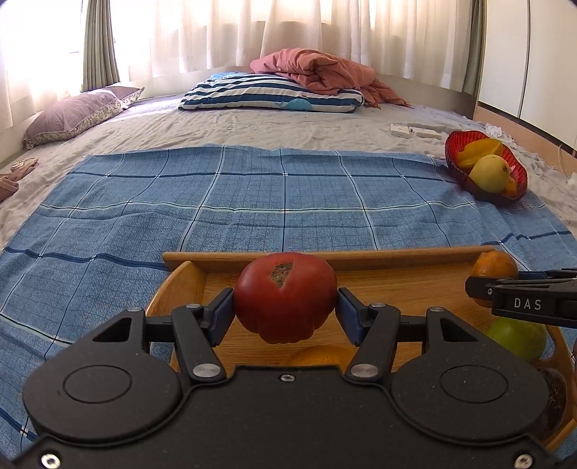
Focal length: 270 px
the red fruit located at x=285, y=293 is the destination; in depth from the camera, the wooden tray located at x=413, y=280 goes closer
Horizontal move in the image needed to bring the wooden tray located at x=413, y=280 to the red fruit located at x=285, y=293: left.
